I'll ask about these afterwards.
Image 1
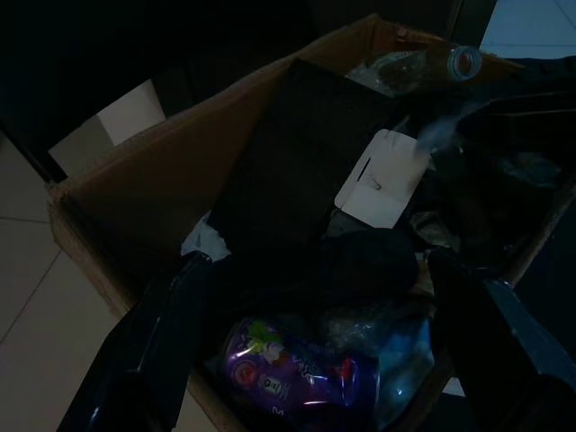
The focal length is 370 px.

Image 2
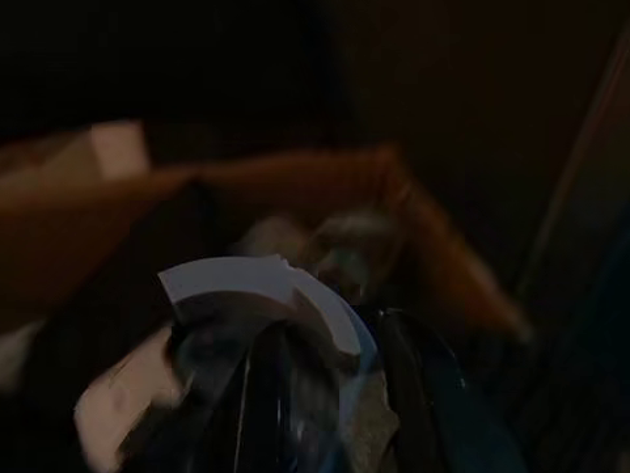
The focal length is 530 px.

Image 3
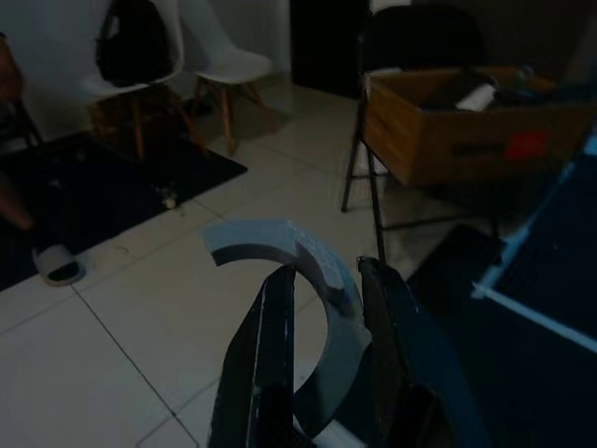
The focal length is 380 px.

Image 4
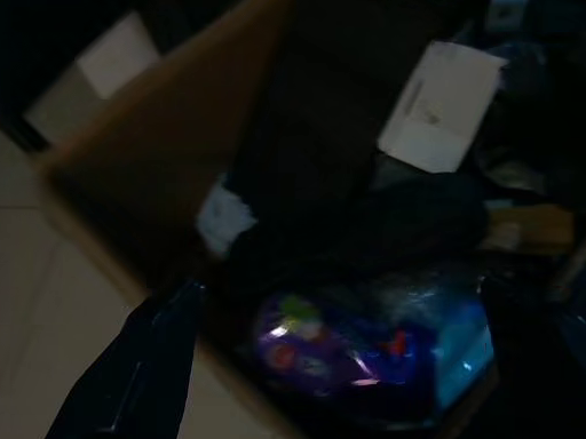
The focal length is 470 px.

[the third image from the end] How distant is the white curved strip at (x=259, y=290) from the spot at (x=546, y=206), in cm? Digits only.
48.8
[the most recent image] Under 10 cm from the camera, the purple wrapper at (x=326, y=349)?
no
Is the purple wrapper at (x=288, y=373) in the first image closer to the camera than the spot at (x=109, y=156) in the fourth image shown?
yes
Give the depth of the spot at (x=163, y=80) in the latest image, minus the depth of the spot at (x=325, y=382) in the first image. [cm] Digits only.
13.2
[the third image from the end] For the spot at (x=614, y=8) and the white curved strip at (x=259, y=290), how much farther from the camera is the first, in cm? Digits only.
30.3
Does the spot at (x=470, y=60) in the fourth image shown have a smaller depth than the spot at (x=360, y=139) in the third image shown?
yes
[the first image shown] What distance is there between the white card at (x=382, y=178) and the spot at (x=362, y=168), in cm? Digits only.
2.3
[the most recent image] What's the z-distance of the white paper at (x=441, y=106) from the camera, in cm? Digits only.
32.9
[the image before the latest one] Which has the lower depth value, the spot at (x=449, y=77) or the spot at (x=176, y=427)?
spot at (x=176, y=427)
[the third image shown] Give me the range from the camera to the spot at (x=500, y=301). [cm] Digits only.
110.8
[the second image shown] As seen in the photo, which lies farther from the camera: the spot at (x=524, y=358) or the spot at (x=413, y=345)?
spot at (x=524, y=358)
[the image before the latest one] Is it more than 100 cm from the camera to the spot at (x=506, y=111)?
no
